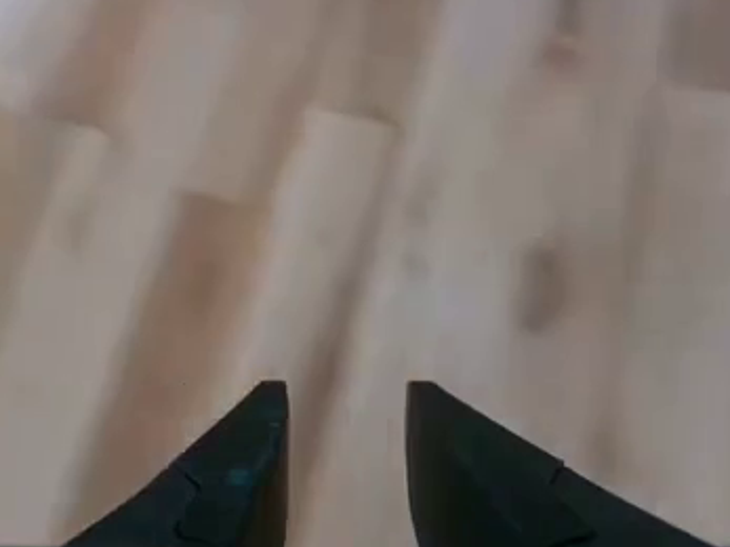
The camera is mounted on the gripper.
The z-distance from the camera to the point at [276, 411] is 9.0 cm.
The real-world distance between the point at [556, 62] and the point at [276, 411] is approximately 25.2 cm.
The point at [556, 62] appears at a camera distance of 29.9 cm.
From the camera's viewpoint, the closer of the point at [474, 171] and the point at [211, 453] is the point at [211, 453].
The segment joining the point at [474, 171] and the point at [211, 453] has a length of 22.5 cm.
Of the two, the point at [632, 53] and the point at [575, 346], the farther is the point at [632, 53].
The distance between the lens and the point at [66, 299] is 26.8 cm.
